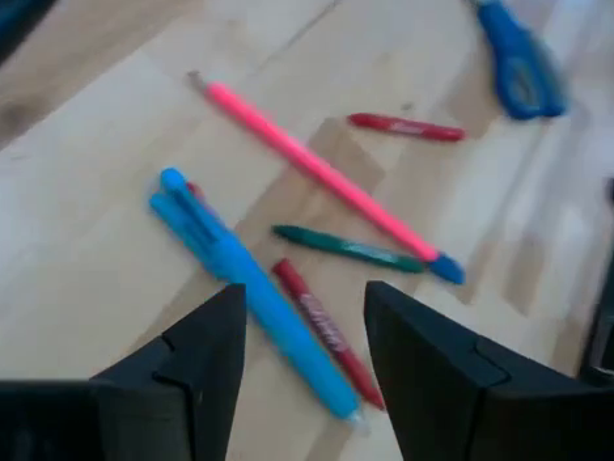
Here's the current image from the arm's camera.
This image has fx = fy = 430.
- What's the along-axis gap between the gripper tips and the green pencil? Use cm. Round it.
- 10 centimeters
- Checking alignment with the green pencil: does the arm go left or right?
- right
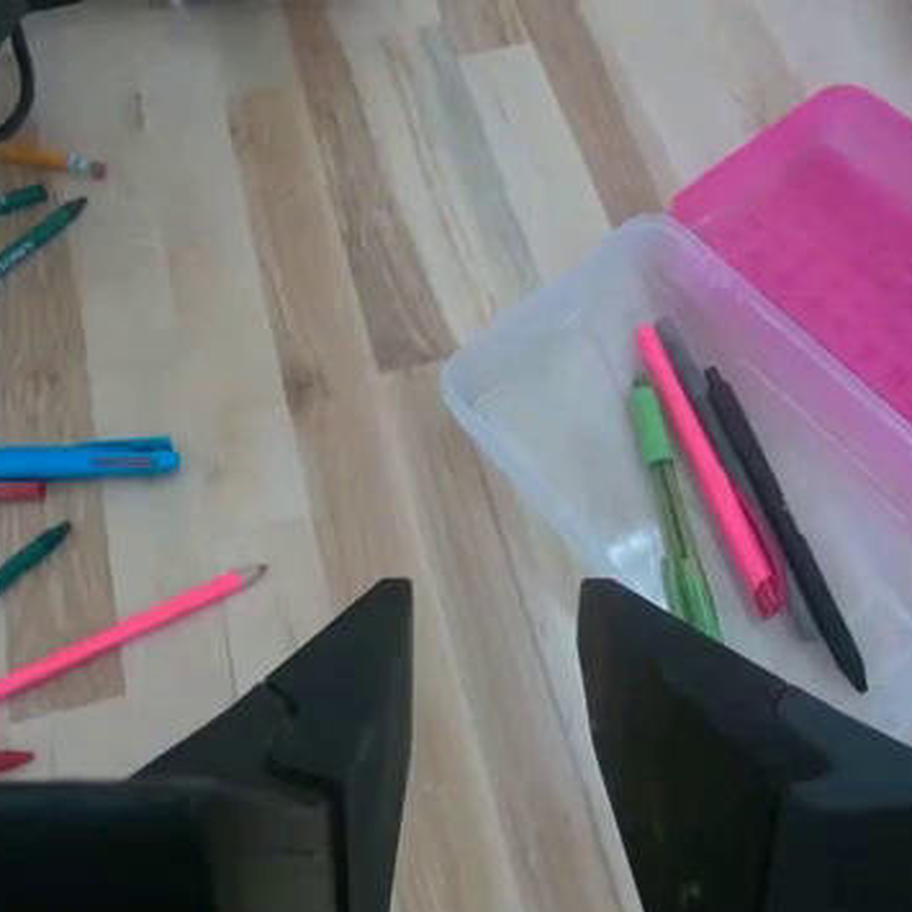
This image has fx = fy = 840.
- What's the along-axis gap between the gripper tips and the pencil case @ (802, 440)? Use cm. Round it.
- 25 centimeters
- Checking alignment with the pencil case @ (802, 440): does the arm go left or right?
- right
